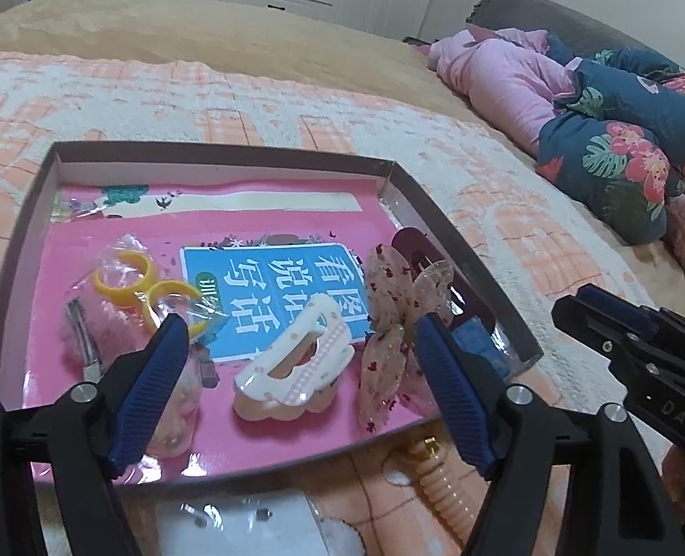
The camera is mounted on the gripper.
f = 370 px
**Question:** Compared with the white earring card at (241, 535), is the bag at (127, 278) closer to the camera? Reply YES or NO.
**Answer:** NO.

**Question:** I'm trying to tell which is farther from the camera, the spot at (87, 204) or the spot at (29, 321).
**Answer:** The spot at (87, 204).

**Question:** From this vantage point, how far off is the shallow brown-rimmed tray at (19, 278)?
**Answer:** About 13.8 cm.

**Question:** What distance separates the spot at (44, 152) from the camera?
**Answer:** About 22.9 cm.

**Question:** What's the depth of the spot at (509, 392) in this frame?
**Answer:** About 8.0 cm.

